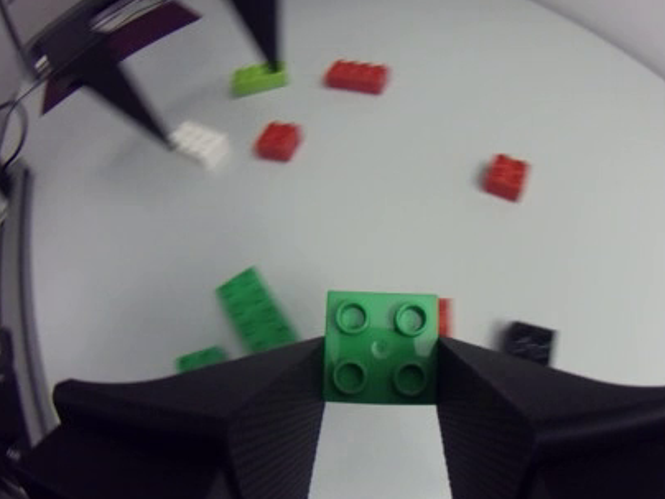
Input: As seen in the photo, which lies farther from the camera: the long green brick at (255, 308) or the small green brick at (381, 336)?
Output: The long green brick
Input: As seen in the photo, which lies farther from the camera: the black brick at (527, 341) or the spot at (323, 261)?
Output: The spot at (323, 261)
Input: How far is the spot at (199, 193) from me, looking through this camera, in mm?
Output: 323 millimeters
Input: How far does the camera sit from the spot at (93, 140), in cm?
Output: 40.8 centimeters
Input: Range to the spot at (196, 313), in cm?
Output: 26.1 centimeters
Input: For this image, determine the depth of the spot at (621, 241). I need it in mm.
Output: 247 millimeters
